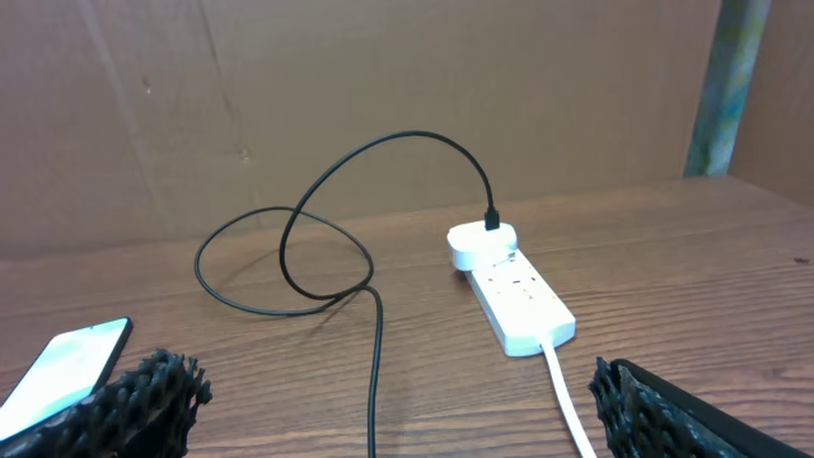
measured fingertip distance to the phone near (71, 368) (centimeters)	42.4
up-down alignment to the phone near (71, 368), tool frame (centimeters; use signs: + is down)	20.3
